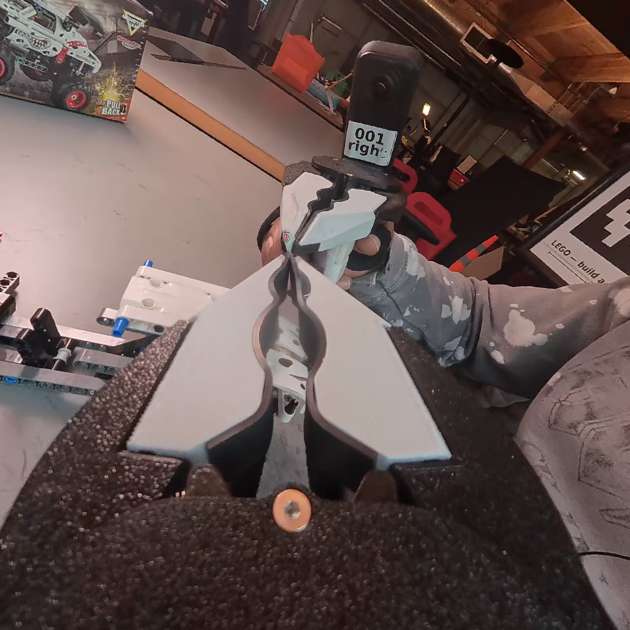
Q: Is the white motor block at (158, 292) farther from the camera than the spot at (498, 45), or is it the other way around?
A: the spot at (498, 45)
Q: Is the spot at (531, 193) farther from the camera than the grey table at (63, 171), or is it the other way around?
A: the spot at (531, 193)
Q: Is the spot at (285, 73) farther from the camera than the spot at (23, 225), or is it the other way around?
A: the spot at (285, 73)
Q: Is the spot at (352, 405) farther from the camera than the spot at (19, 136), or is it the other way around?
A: the spot at (19, 136)
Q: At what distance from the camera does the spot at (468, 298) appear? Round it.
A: around 44 cm
